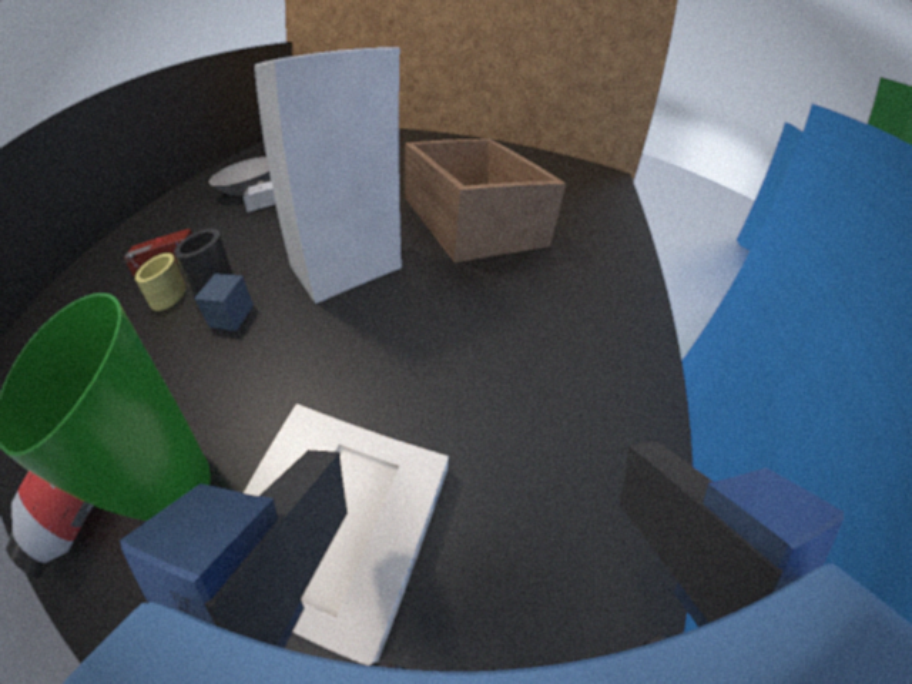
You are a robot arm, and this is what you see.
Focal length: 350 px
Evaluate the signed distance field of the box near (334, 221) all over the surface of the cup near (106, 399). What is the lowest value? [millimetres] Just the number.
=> 120
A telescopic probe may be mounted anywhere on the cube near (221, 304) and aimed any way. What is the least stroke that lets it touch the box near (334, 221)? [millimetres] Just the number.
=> 43
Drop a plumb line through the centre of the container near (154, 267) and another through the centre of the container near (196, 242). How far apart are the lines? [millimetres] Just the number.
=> 55
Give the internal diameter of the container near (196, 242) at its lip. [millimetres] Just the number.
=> 33
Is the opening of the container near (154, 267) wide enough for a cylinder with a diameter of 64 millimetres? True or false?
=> False.
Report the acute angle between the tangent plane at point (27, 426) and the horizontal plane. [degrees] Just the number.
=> 87
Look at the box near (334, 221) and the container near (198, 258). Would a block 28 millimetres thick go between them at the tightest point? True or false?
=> True.
